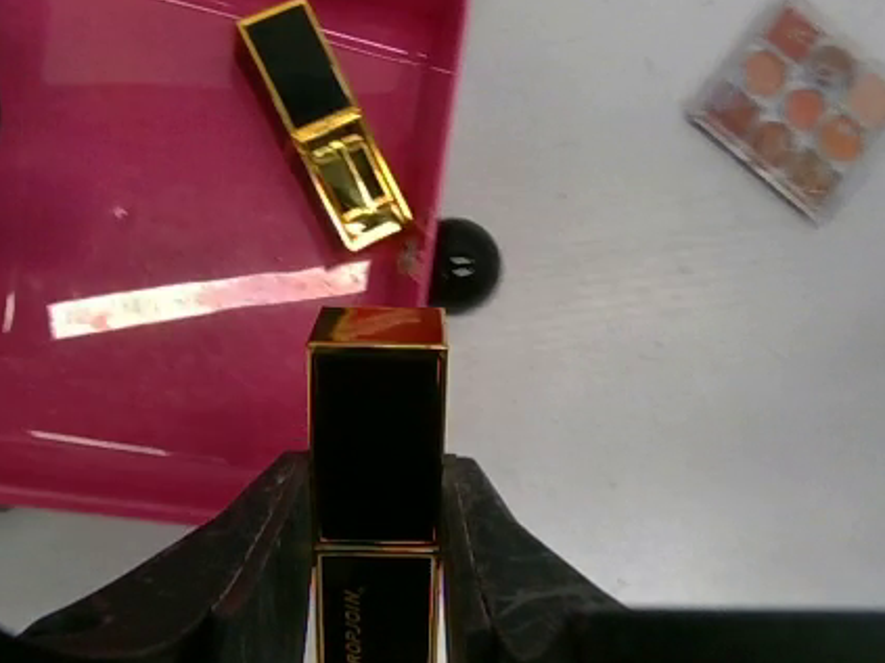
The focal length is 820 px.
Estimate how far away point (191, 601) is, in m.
0.081
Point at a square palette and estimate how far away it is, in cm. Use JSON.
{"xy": [793, 101], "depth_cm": 33.0}
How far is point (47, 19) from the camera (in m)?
0.240
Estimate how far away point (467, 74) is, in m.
0.327
